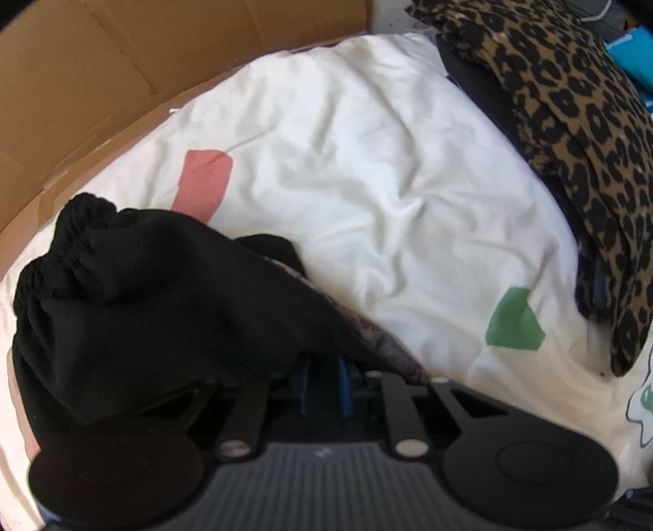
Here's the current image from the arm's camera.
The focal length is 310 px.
I'd like the distance from the camera to the spot at (249,110). (Unit: m)
0.198 m.
What is the depth value of the spot at (180,151), in m?
0.204 m.
Report the depth value at the spot at (541,121). (Unit: m)
0.121 m.
depth from camera for the spot at (299,223)
(Unit: m)
0.180 m.
